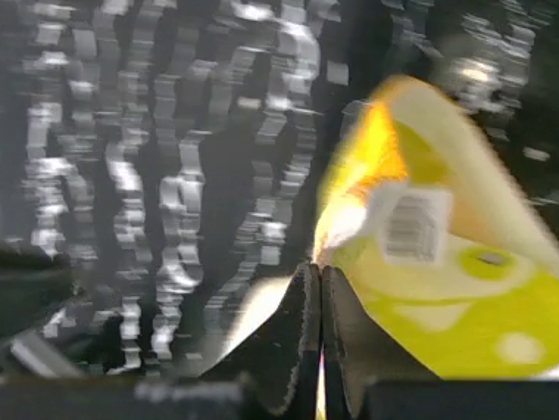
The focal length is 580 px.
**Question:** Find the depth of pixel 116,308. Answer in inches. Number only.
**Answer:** 17.2

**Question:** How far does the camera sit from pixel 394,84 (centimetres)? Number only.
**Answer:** 26.3

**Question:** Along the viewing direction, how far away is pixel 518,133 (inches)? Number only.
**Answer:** 9.2

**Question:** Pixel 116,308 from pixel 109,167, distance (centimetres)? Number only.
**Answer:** 10.6

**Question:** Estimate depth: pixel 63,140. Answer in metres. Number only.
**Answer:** 0.435

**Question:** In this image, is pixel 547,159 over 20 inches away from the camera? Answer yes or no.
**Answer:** no

